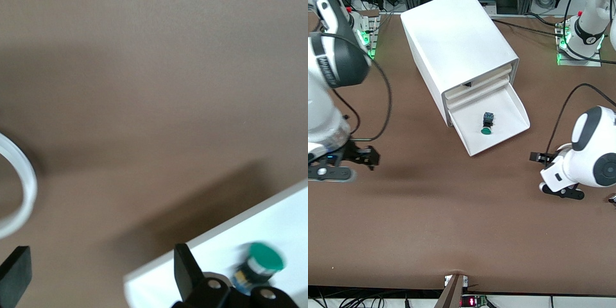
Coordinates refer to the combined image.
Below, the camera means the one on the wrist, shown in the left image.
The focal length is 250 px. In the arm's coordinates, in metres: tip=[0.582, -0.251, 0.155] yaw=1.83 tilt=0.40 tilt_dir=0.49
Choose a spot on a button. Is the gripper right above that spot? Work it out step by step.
Button: at (262, 260)
Where the gripper would land: (97, 147)
Error right in the picture ≈ 0.184 m
Error up in the picture ≈ -0.117 m
Picture right, in the arm's axes = (cos(yaw), sin(yaw)) = (cos(1.83), sin(1.83)) = (-0.256, 0.967)
Picture up, in the arm's axes = (-sin(yaw), cos(yaw)) = (-0.967, -0.256)
Move = error right × picture right + error up × picture up = 0.184 × (-0.256, 0.967) + (-0.117) × (-0.967, -0.256) = (0.066, 0.208) m
Target = tip + move = (0.582, -0.251) + (0.066, 0.208) = (0.648, -0.043) m
Length of the move = √(0.066² + 0.208²) = 0.218 m
Lined up (within 0.02 m)? 0.218 ≥ 0.02, so no
